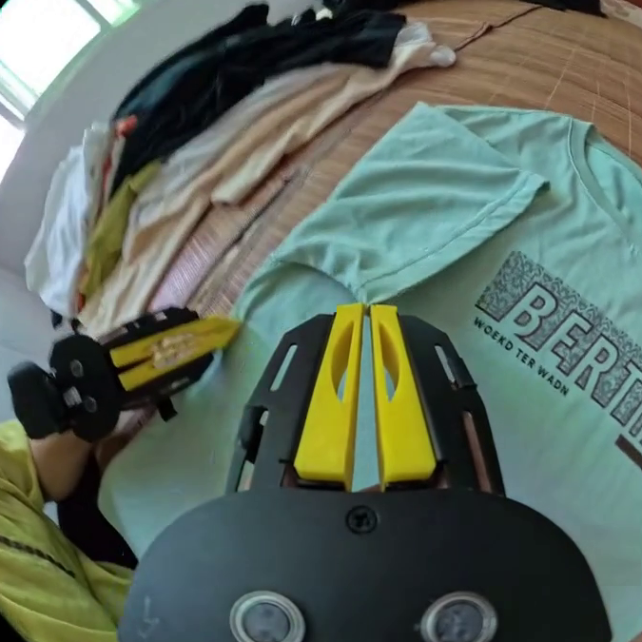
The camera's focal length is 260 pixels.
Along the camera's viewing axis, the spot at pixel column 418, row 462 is 57 millimetres out.
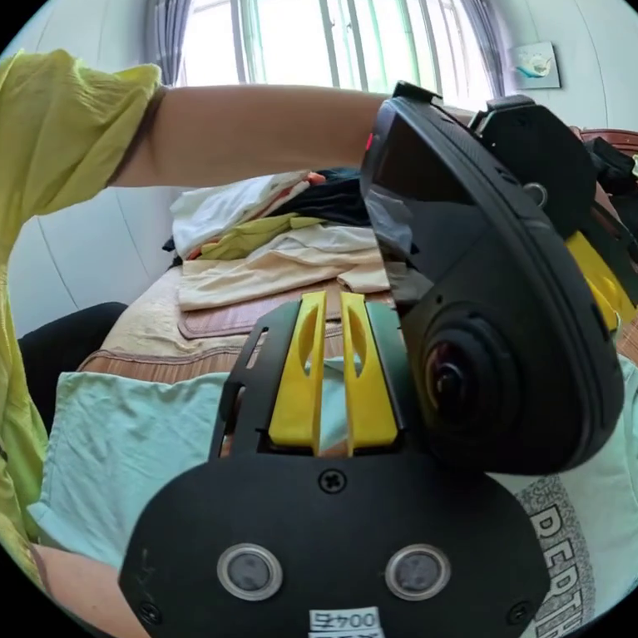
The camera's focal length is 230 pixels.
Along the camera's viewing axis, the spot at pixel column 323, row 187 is 473 millimetres out.
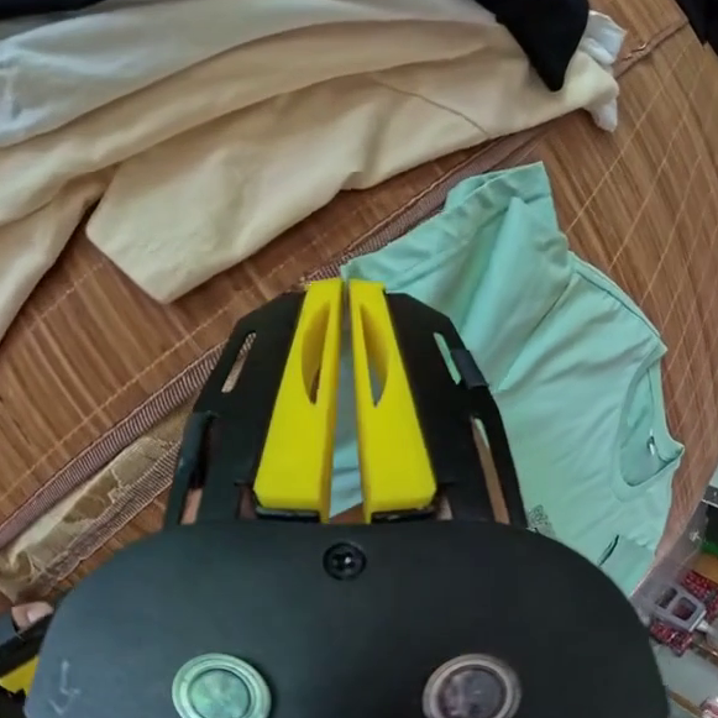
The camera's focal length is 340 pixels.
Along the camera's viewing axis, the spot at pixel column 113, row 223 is 138 millimetres out.
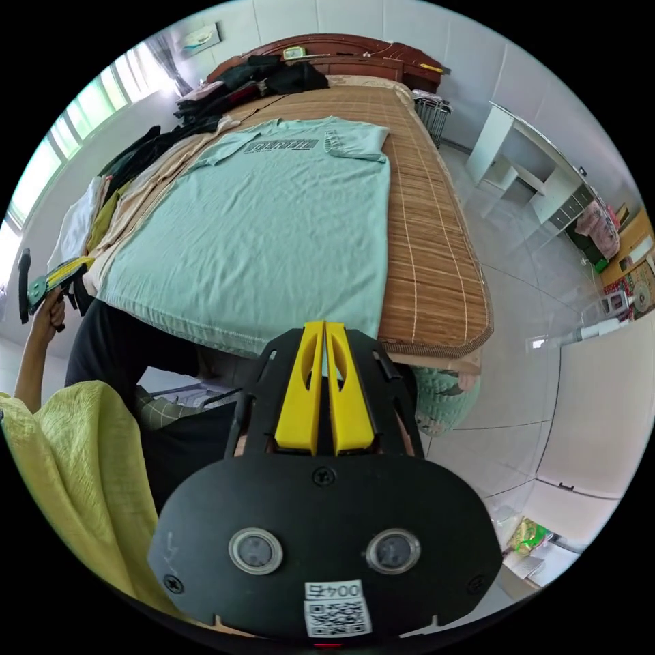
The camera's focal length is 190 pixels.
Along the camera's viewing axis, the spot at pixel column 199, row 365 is 699 millimetres out.
